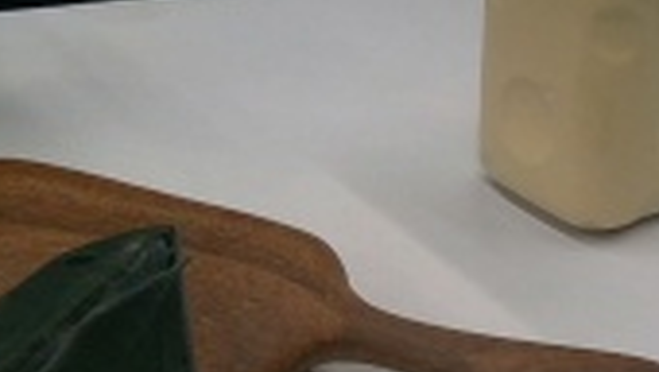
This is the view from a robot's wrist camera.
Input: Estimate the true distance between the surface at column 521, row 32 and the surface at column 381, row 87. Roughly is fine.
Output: The distance of the surface at column 521, row 32 from the surface at column 381, row 87 is about 0.17 m.
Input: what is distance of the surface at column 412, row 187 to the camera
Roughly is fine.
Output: The surface at column 412, row 187 lies at roughly 0.37 m from the camera.
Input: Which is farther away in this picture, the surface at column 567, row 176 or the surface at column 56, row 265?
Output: Measured from the camera, the farther of the surface at column 567, row 176 and the surface at column 56, row 265 is the surface at column 567, row 176.
